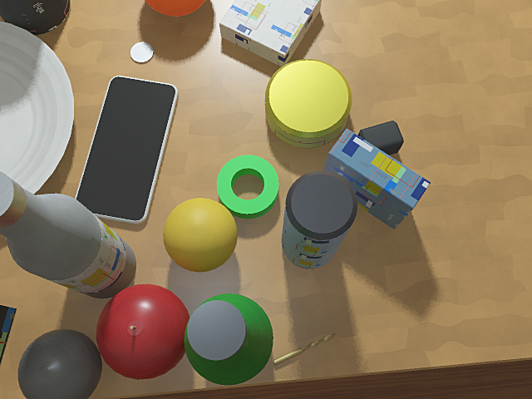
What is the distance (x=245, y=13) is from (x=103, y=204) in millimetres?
243

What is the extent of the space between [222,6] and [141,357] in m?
0.38

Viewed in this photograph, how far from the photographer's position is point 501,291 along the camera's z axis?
1.702 ft

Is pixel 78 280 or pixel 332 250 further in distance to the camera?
pixel 332 250

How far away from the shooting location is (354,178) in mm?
489

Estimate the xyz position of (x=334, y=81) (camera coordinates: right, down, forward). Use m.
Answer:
(0.067, -0.115, 0.543)

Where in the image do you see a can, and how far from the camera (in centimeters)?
[317, 218], 40.1 centimeters

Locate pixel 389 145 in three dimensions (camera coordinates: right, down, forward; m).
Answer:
(0.118, -0.051, 0.531)

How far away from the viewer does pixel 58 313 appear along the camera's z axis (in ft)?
1.69

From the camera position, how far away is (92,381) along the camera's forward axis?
1.496 feet

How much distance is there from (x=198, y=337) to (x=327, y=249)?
0.589ft

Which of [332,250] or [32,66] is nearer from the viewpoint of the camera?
[332,250]

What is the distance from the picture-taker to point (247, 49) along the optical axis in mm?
591

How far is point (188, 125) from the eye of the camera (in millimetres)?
568

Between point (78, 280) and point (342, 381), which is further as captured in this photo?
point (342, 381)

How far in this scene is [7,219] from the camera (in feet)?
1.02

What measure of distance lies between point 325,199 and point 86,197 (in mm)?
254

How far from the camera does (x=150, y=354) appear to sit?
1.439 ft
